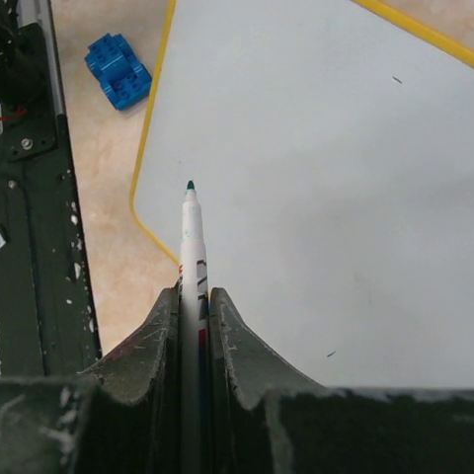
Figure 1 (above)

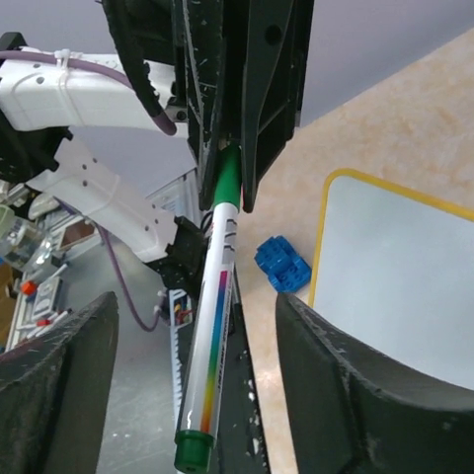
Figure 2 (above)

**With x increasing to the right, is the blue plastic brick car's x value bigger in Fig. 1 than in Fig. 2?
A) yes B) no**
B) no

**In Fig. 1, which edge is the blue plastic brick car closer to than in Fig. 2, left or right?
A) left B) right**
A) left

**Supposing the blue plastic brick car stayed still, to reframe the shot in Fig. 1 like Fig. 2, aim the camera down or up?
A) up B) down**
A) up

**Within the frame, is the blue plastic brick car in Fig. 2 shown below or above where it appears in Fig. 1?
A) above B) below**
B) below

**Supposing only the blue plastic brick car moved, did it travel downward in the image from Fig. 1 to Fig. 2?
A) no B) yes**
B) yes

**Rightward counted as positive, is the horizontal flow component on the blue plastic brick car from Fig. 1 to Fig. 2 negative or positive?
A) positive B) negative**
A) positive

